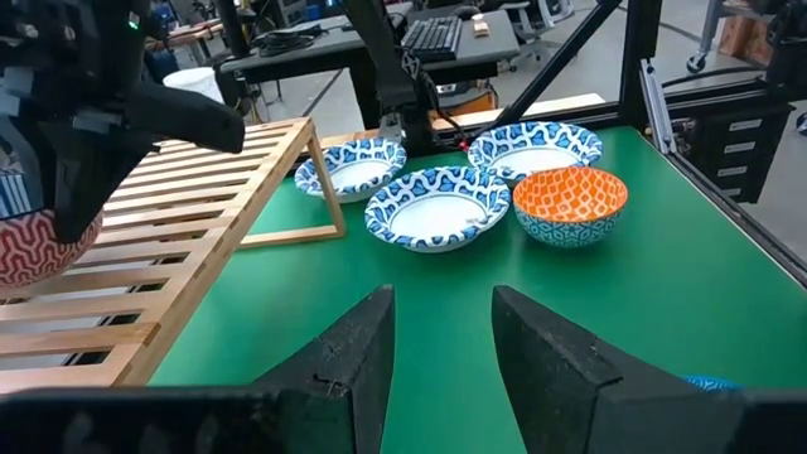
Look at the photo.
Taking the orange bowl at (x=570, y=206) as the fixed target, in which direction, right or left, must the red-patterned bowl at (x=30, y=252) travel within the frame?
Right.
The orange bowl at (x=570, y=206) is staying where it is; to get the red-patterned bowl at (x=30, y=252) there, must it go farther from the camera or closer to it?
Farther.
